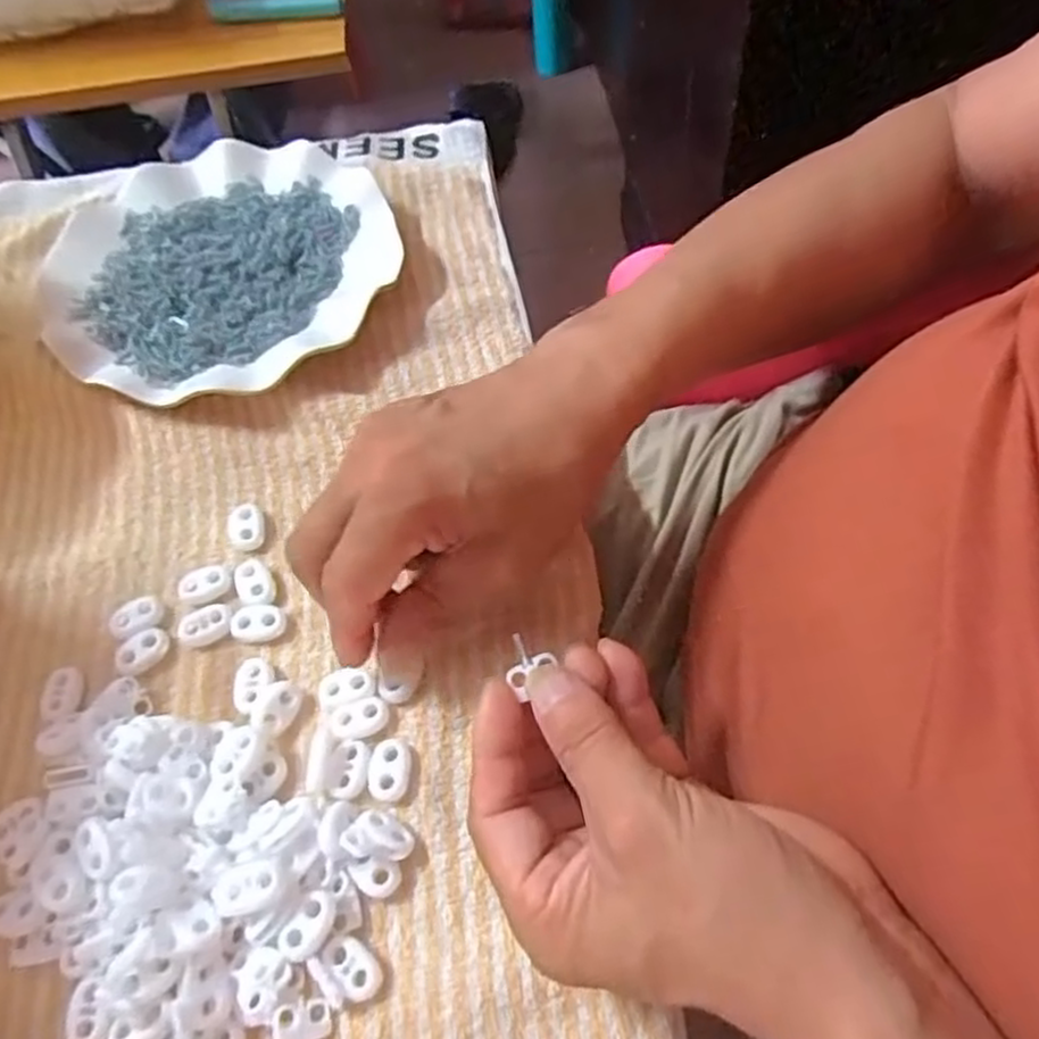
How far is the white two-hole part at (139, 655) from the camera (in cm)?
34.1
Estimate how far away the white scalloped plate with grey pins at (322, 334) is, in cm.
43.8
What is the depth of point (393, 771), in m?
0.31
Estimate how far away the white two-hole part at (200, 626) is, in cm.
34.4
